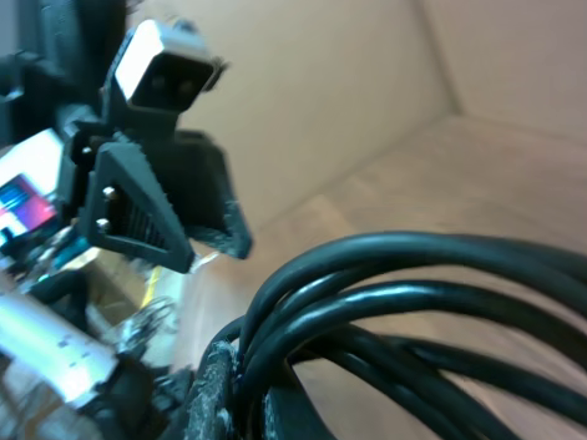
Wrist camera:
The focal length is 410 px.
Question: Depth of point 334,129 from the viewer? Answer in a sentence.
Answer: From the viewpoint of this photo, point 334,129 is 1022 millimeters away.

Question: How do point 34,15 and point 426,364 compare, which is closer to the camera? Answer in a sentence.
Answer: Comparing point 34,15 and point 426,364, the smaller distance from the camera belongs to point 426,364.

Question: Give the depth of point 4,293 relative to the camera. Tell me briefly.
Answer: The distance from the camera to point 4,293 is 438 millimeters.

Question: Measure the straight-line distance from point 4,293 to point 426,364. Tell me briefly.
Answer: Point 4,293 and point 426,364 sit about 497 millimeters from each other.

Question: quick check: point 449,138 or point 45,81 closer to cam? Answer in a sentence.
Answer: The nearer to the camera, of point 449,138 and point 45,81, is point 45,81.

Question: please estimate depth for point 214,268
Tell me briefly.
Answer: The camera depth at point 214,268 is 975 millimeters.

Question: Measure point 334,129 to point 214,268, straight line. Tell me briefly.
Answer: Going straight from point 334,129 to point 214,268 covers 456 millimeters.

